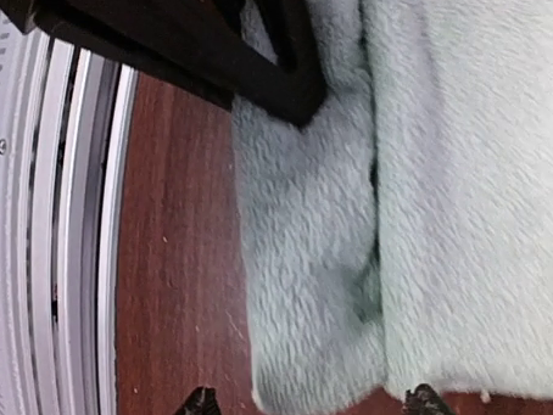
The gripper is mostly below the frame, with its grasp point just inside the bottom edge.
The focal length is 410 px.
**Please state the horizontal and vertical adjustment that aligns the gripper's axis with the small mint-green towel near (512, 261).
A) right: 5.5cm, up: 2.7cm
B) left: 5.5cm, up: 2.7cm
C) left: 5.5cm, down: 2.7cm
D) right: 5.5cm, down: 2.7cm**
A) right: 5.5cm, up: 2.7cm

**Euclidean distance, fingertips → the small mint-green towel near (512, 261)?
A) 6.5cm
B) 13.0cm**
A) 6.5cm

